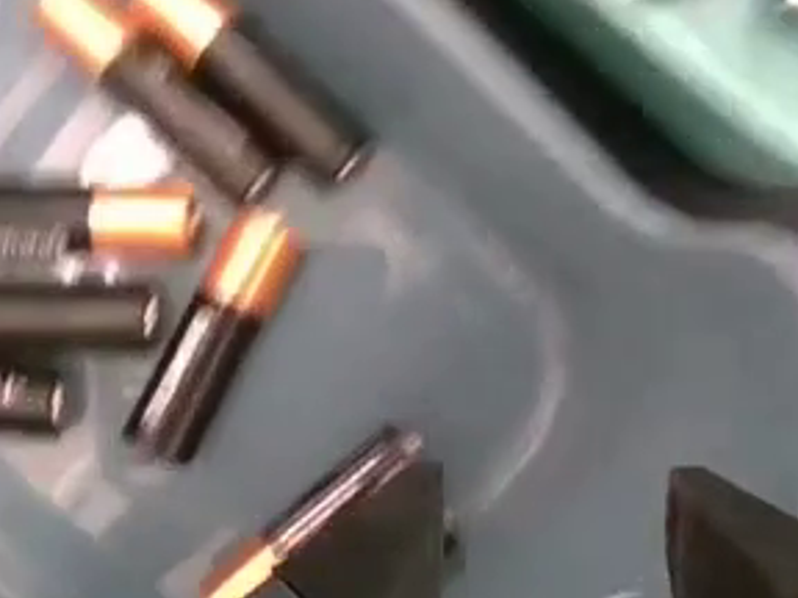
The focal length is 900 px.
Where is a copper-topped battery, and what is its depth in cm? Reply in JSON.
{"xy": [184, 12], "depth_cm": 15.8}
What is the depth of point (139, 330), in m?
0.162
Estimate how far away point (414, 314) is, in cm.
18.1
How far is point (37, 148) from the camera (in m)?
0.165
